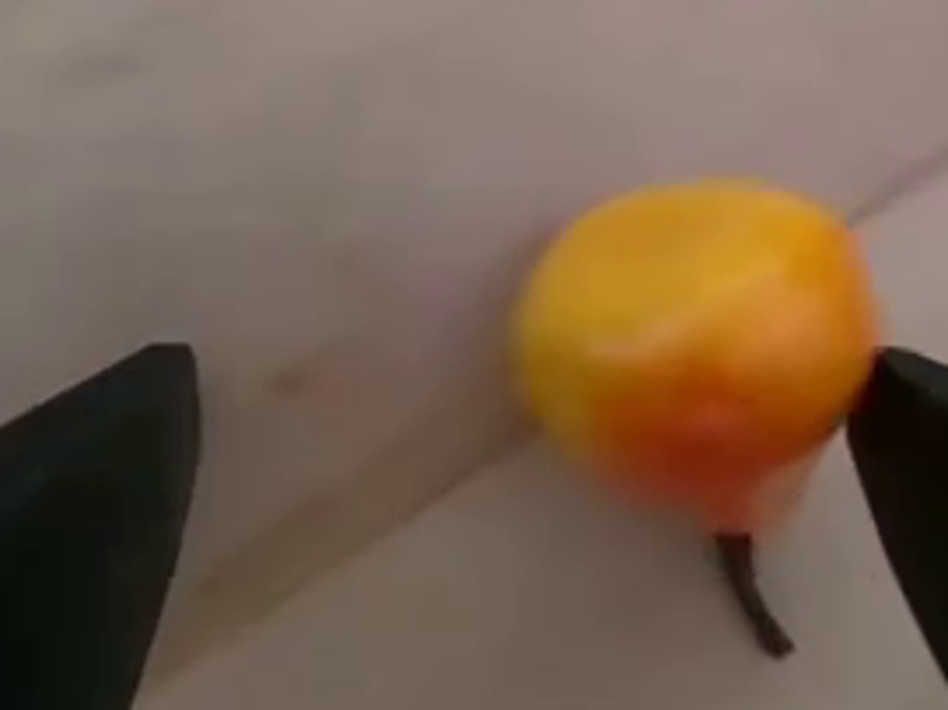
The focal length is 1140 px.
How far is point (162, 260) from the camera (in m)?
0.114
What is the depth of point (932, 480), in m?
0.092
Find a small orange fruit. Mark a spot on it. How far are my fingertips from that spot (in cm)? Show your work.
Where the fingertips would meet: at (534, 409), depth ≈ 11.0 cm
Small orange fruit: at (697, 348), depth ≈ 9.8 cm
Forward = object depth - fingertip depth = 9.8 - 11.0 = -1.2 cm
Right of the fingertips ≈ 1.3 cm
Down from the fingertips ≈ -0.7 cm
Straight-line distance = √(forward² + right² + down²) = √((-1.2)² + 1.3² + (-0.7)²) = 1.9 cm
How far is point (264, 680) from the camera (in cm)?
11.3
